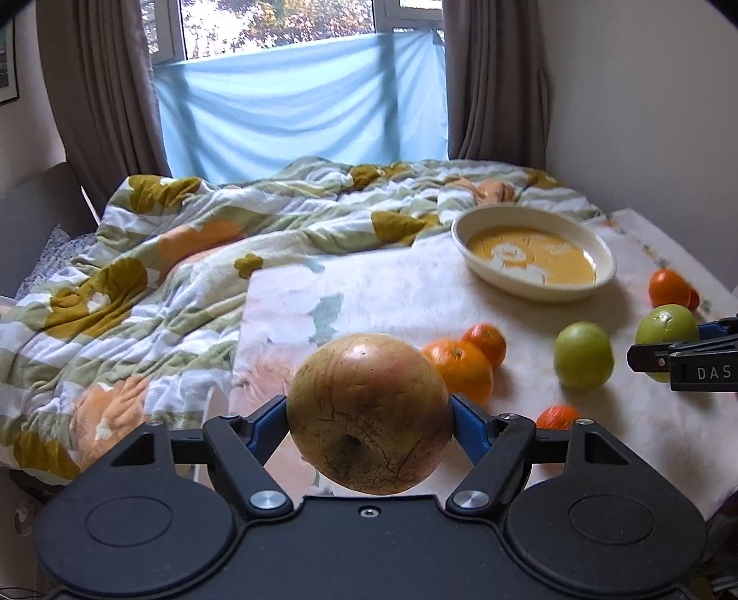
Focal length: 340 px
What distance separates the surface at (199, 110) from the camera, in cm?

Maybe 115.2cm.

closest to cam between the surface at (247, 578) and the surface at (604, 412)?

It's the surface at (247, 578).

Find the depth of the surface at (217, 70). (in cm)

105.7cm or so.

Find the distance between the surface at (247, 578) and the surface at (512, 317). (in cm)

I get 30.3cm.

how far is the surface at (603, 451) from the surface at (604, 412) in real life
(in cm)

Just about 18.0cm.

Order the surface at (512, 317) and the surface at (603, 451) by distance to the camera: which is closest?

The surface at (603, 451) is closest.

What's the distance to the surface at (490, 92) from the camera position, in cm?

I'd estimate 115.2cm.

